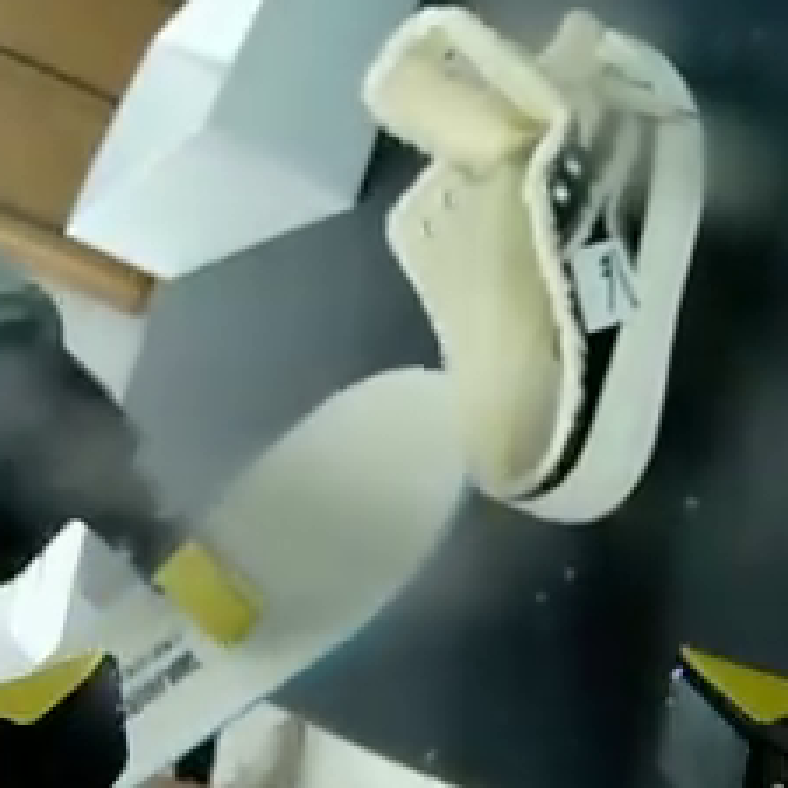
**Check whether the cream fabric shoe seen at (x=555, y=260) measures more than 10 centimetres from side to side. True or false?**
true

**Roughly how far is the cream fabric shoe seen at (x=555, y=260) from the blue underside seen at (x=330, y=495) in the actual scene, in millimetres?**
A straight line from the cream fabric shoe seen at (x=555, y=260) to the blue underside seen at (x=330, y=495) would be 129 millimetres long.

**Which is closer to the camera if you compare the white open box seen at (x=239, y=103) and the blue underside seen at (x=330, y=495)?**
Between the white open box seen at (x=239, y=103) and the blue underside seen at (x=330, y=495), the one closer to the camera is the blue underside.

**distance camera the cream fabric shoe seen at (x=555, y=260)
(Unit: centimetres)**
The cream fabric shoe seen at (x=555, y=260) has a depth from the camera of 27.2 centimetres.

